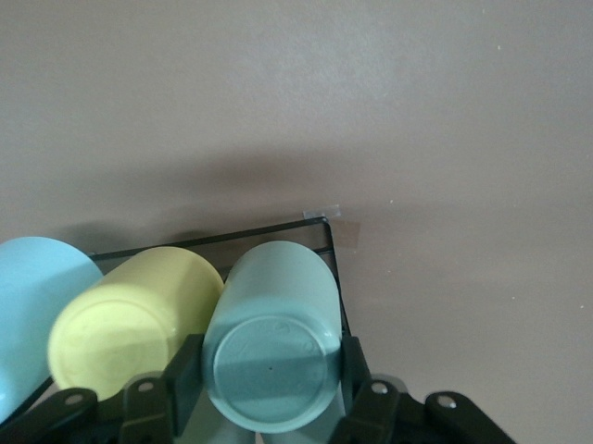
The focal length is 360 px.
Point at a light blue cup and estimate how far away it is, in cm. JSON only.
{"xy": [271, 353], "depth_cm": 13.8}
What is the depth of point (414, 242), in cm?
30.8
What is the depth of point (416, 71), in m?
0.269
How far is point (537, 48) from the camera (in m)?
0.267
